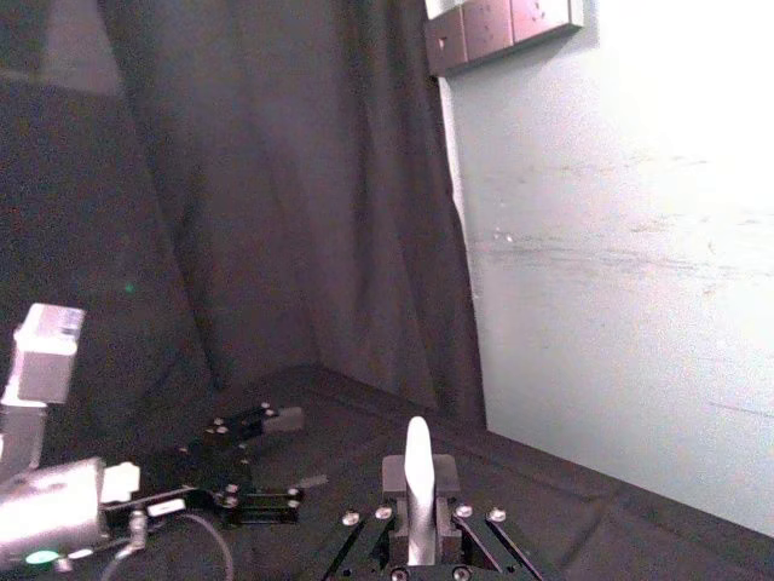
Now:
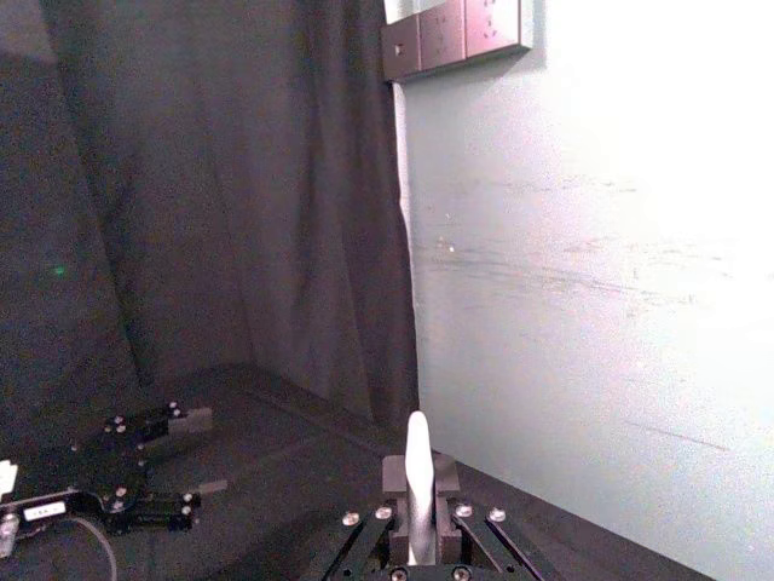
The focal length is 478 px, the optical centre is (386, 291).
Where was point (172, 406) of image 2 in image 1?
[264, 406]
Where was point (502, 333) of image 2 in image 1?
[568, 319]
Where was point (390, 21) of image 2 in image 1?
[431, 15]
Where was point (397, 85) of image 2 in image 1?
[442, 79]
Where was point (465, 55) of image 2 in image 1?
[512, 41]
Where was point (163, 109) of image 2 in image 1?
[222, 124]
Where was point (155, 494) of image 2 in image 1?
[262, 490]
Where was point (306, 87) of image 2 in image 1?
[354, 90]
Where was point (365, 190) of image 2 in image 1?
[418, 186]
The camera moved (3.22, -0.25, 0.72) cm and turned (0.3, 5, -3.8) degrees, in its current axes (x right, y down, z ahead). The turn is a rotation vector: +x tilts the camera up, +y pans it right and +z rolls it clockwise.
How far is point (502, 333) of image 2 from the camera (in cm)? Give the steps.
Match in image 1: (568, 319)
Lens distortion: small
Corrected for the turn = (568, 319) rotated by (-0.3, -5, 3.8) degrees = (520, 331)
Parallax in x = 520 - 502 = 18 px
Pixels from centre = 520 - 386 = 134 px
Depth = (focal length * move right - pixels from centre * move ahead) / parallax = (478 * 3.22 - 134 * 0.72) / 18 = (1539.16 - 96.48) / 18 = 1442.68 / 18 = 80.1 cm
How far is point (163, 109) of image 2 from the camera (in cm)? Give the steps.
Match in image 1: (222, 124)
Lens distortion: small
Corrected for the turn = (222, 124) rotated by (-0.3, -5, 3.8) degrees = (186, 109)
Parallax in x = 186 - 163 = 23 px
Pixels from centre = 186 - 386 = -200 px
Depth = (focal length * move right - pixels from centre * move ahead) / parallax = (478 * 3.22 - (-200) * 0.72) / 23 = (1539.16 - (-144)) / 23 = 1683.16 / 23 = 73.2 cm
